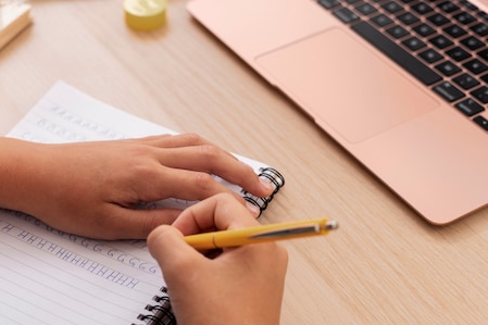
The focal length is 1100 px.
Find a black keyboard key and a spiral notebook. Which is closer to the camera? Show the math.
Black keyboard key: at (397, 53), depth ≈ 71.9 cm
Spiral notebook: at (27, 295), depth ≈ 58.6 cm
Comparison: 58.6 < 71.9
Answer: spiral notebook
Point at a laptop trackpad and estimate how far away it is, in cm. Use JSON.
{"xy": [346, 85], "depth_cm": 70.2}
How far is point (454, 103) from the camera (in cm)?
68.1
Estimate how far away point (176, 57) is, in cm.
74.2
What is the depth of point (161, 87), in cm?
71.8
